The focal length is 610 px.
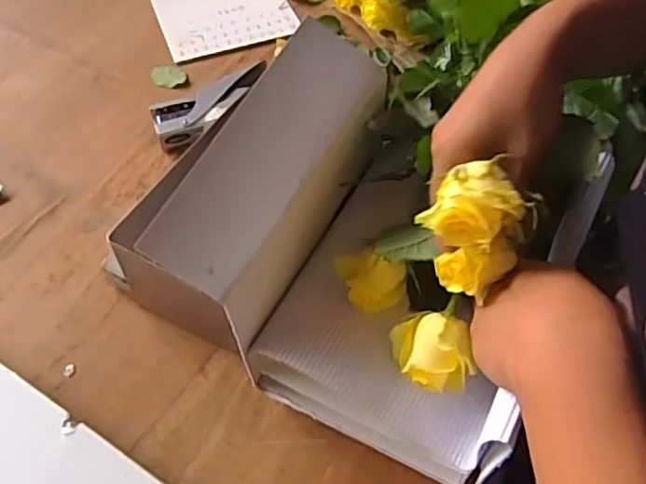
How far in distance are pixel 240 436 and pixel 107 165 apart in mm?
315

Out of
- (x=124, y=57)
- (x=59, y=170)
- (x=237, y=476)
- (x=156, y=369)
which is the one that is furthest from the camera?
(x=124, y=57)

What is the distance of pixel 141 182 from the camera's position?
23.26 inches

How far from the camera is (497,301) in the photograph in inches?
12.29

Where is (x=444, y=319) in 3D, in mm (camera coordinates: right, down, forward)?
(72, 46, 364)

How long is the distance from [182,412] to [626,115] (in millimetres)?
401

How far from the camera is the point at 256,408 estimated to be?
46.6cm

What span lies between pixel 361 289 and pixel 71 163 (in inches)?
14.67

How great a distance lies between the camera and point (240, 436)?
45.3 centimetres

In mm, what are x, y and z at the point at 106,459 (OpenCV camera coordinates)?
(-154, 155, 433)

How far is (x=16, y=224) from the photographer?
566mm

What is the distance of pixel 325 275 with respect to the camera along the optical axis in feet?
1.45

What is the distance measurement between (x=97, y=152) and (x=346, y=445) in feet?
1.27

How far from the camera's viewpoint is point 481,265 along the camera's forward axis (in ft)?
1.04

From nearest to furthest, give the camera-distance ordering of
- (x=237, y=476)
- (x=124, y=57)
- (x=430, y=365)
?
(x=430, y=365) → (x=237, y=476) → (x=124, y=57)

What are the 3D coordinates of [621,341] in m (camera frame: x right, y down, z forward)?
(0.123, 0.041, 0.252)

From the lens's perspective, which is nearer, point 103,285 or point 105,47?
point 103,285

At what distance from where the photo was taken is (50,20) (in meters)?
0.76

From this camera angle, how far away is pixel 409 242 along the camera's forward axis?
15.41 inches

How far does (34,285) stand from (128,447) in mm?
174

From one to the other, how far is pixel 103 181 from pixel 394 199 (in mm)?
308

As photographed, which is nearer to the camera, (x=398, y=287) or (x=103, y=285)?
(x=398, y=287)

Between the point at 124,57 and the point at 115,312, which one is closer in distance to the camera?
the point at 115,312
